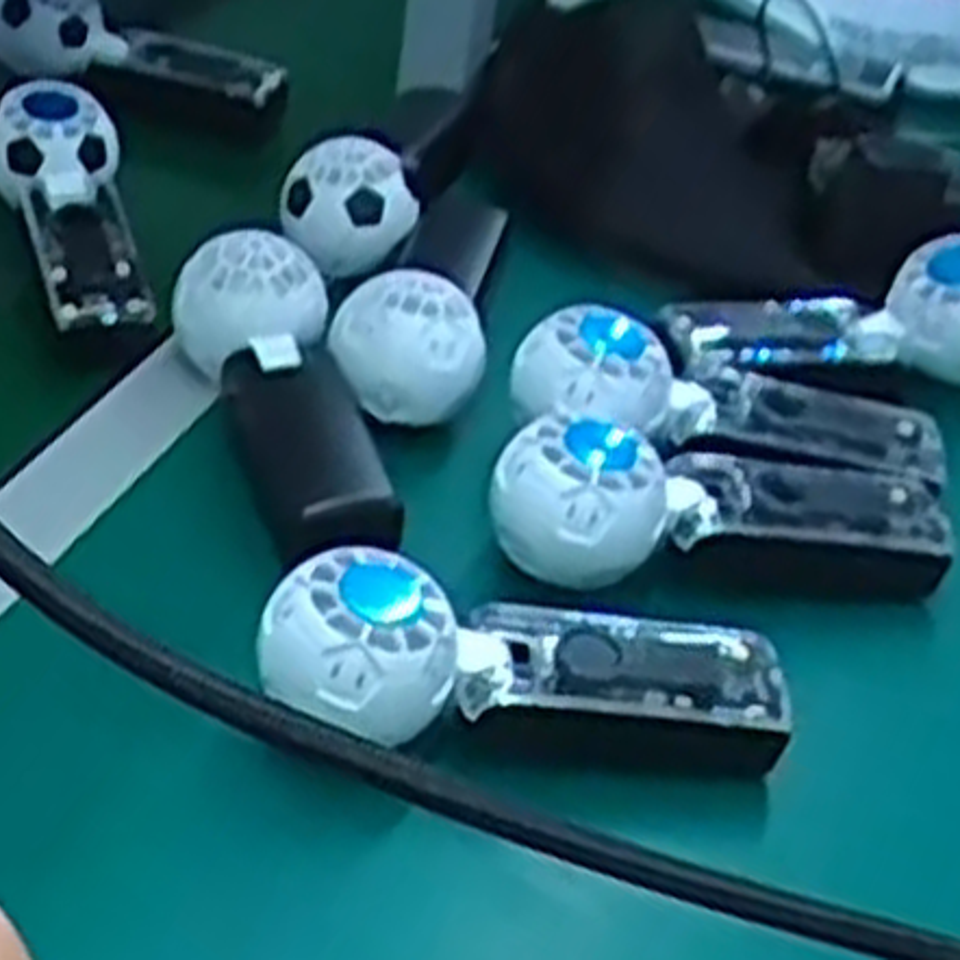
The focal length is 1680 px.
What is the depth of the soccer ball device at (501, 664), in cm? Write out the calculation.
Opposite edges: (259, 621), (790, 737)
Actual size ≈ 18.0 cm
Size in the image = sqrt((790 - 259)^2 + (737 - 621)^2) = 544 px
Distance from the camera = focal length * actual size / size in the image = 1680 * 18.0 / 544 = 55.6 cm
